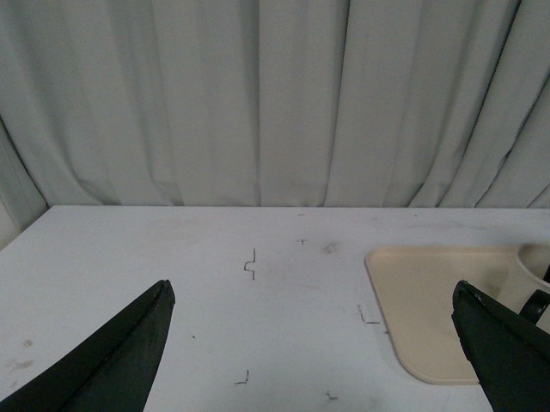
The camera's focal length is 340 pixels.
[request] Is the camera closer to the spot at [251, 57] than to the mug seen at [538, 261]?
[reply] No
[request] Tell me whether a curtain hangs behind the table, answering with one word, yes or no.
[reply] Yes
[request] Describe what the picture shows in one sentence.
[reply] A white, marked tabletop in front of a pale grey curtain holds a beige rounded board with a cream mug at the right edge, while two dark gripper fingers reach in from below.
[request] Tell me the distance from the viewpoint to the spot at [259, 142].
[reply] 548 mm, roughly.
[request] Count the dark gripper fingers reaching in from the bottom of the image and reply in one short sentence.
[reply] There are two dark gripper fingers.
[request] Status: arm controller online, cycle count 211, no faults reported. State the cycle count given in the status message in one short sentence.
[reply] The cycle count is 211.
